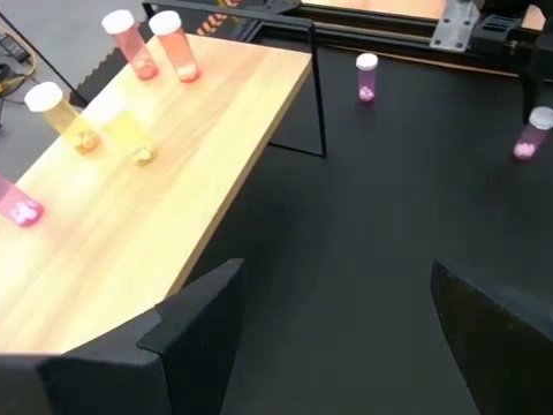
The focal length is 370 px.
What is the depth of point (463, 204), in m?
0.423
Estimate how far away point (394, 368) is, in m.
0.345
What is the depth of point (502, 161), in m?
0.445
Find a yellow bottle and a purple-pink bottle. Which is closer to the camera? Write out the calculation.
Yellow bottle: pixel (45, 102), depth ≈ 29.2 cm
Purple-pink bottle: pixel (543, 119), depth ≈ 39.1 cm
Depths: 29.2 < 39.1
Answer: yellow bottle
